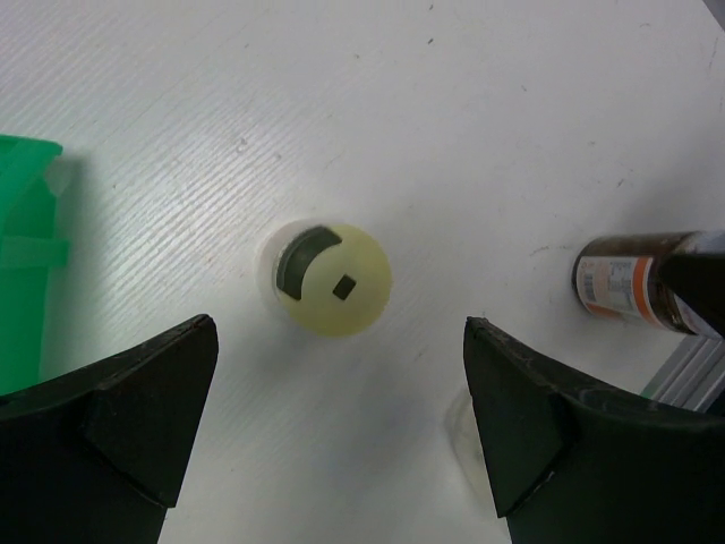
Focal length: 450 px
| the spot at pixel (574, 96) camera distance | 316 mm |
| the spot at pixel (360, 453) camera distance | 295 mm |
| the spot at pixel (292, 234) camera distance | 278 mm |
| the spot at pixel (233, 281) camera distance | 273 mm |
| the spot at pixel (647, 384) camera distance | 341 mm |
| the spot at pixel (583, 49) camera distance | 316 mm |
